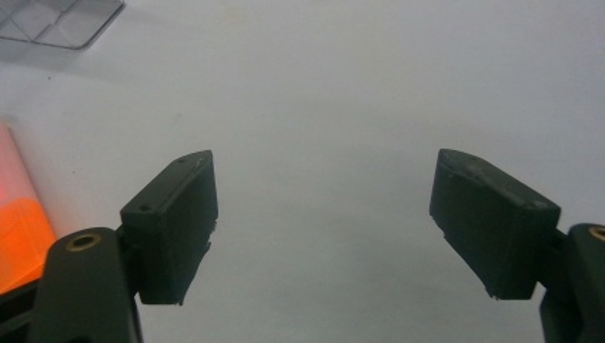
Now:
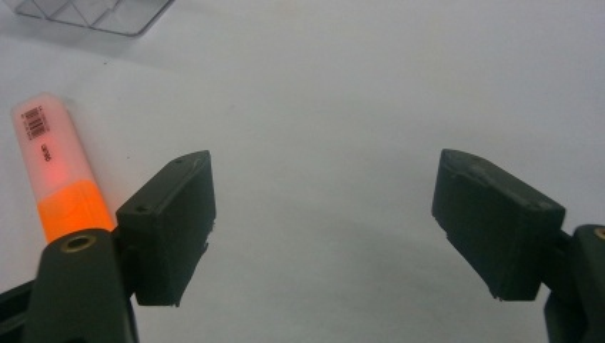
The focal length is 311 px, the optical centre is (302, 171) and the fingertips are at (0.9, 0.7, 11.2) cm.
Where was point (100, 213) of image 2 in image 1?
[41, 230]
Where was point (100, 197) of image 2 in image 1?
[43, 214]
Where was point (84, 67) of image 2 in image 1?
[27, 83]
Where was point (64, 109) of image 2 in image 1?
[6, 127]
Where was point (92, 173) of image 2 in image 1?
[34, 190]
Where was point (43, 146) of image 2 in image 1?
out of view
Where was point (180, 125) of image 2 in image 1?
[129, 136]
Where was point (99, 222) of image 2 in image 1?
[39, 239]
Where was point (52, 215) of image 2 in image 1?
out of view
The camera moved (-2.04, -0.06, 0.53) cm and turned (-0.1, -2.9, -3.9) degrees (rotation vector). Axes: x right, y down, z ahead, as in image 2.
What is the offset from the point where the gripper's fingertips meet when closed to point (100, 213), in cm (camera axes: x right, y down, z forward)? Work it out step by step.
Same point in image 1: (41, 230)
Lens distortion: small
With the camera's turn undone = (41, 230) rotated by (0.1, 2.9, 3.9) degrees = (64, 210)
Parallax in x = 64 - 100 = -36 px
Pixels from centre = 64 - 302 = -238 px
Depth = (focal length × move right - pixels from centre × move ahead) / parallax = (311 × (-2.04) - (-238) × 0.53) / (-36) = (-634.44 - (-126.14)) / (-36) = -508.3 / (-36) = 14.1 cm
Right of the camera = (x - centre x) × depth / focal length = (100 - 302) × 14.1 / 311 = -9.2 cm
Down from the camera = (y - centre y) × depth / focal length = (213 - 171) × 14.1 / 311 = 1.9 cm
Offset = (right, down, depth) - fingertips = (-9.2, 1.9, 14.1) - (0.9, 0.7, 11.2) = (-10.1, 1.2, 2.9) cm
Between the fingers? no
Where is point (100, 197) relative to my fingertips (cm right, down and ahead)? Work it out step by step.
Same point in image 1: (43, 214)
Lens distortion: small
With the camera's turn undone = (43, 214) rotated by (0.1, 2.9, 3.9) degrees = (66, 195)
Parallax in x = 66 - 100 = -34 px
Pixels from centre = 66 - 302 = -236 px
Depth = (focal length × move right - pixels from centre × move ahead) / parallax = (311 × (-2.04) - (-236) × 0.53) / (-34) = (-634.44 - (-125.08)) / (-34) = -509.36 / (-34) = 15.0 cm
Right of the camera = (x - centre x) × depth / focal length = (100 - 302) × 15.0 / 311 = -9.7 cm
Down from the camera = (y - centre y) × depth / focal length = (197 - 171) × 15.0 / 311 = 1.3 cm
Offset = (right, down, depth) - fingertips = (-9.7, 1.3, 15.0) - (0.9, 0.7, 11.2) = (-10.6, 0.6, 3.8) cm
Between the fingers? no
